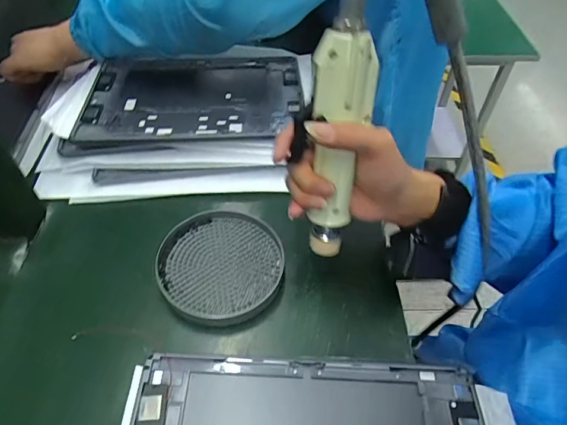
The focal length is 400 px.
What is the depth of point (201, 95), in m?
0.471
